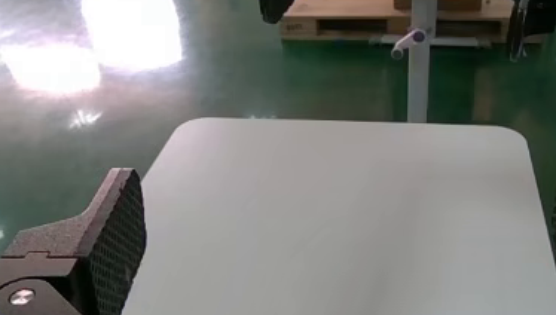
Input: depth of the point at (351, 199)
In inches, please.
Output: 30.3
Input: how far apart the point at (342, 260) and the point at (351, 199)
In inches, please.
Output: 3.9
Input: What depth would a depth sensor at the camera report for the point at (237, 207) (inches)?
Output: 29.9
Input: What is the direct line distance between the point at (296, 216) and the point at (534, 254) (inches)?
Output: 10.5
Input: How far off is the point at (342, 260) from whoever took this picture (inches)?
Output: 27.3
Input: If you stretched a string from the point at (512, 207) straight to the point at (388, 260), how long would it be (inches)?
Output: 7.1
